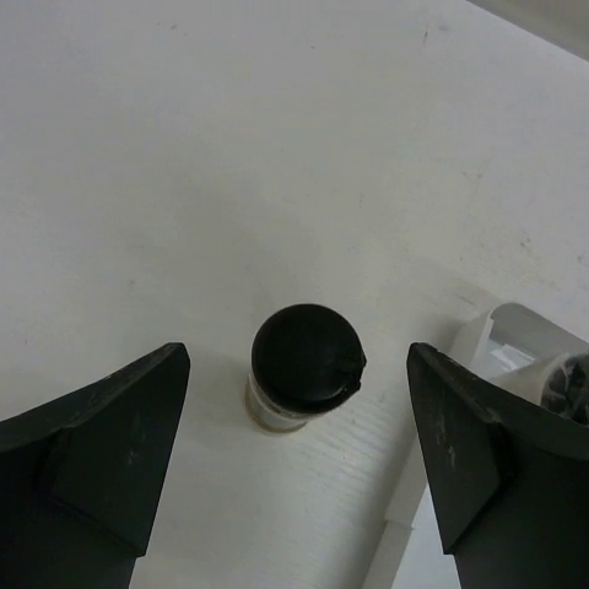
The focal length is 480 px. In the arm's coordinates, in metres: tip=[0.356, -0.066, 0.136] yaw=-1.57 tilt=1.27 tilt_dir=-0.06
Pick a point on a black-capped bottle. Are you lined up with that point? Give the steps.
Black-capped bottle: at (306, 366)
Going straight down, the gripper lands at: (285, 370)
Gap right in the image ≈ 0.007 m
Gap up in the image ≈ 0.002 m
Image right, in the arm's axes = (cos(yaw), sin(yaw)) = (cos(-1.57), sin(-1.57)) = (0.001, -1.000)
Image up, in the arm's axes = (-sin(yaw), cos(yaw)) = (1.000, 0.001)
Move = gap right × image right + gap up × image up = 0.007 × (0.001, -1.000) + 0.002 × (1.000, 0.001) = (0.002, -0.007) m
Goal = tip + move = (0.356, -0.066) + (0.002, -0.007) = (0.358, -0.073) m
Length of the move = √(0.002² + (-0.007)²) = 0.007 m
Lined up (within 0.02 m)? 0.007 < 0.02, so yes
